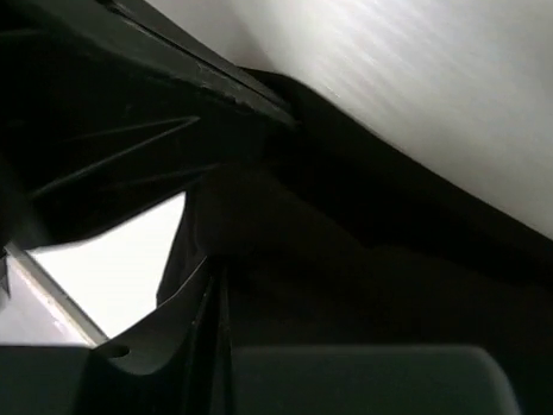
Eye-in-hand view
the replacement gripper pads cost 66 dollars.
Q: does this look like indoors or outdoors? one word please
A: indoors
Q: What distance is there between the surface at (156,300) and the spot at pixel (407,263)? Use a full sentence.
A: The segment joining the surface at (156,300) and the spot at pixel (407,263) has a length of 18.4 cm.
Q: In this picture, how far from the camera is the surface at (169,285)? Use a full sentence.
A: In camera coordinates, the surface at (169,285) has a depth of 25.7 cm.
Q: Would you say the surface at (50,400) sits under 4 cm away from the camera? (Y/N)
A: Y.
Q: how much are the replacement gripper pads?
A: 66 dollars
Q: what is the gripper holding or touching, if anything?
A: it's too dark to tell for sure, but there's a big black shape right up against it.
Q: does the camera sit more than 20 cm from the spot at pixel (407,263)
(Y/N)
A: N.
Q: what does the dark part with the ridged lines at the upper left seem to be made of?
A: it looks like it's made of black plastic.
